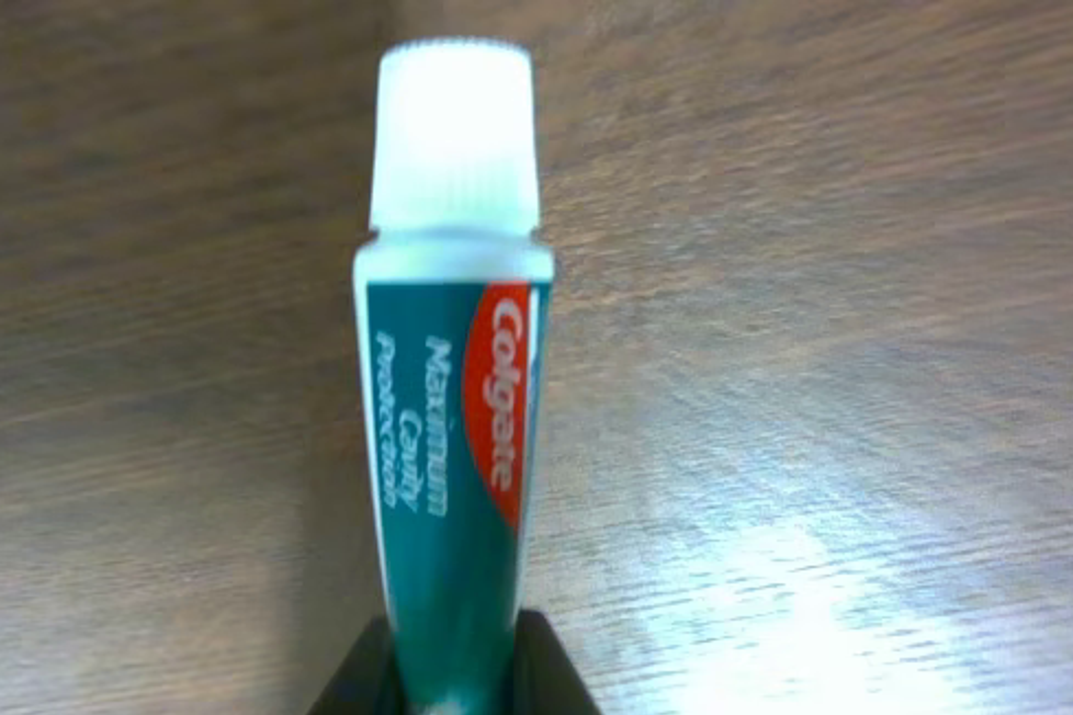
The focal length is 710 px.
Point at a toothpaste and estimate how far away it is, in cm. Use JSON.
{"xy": [455, 273], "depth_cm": 6.7}
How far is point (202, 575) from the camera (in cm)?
12.4
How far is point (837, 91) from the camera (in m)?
0.100
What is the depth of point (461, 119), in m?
0.070
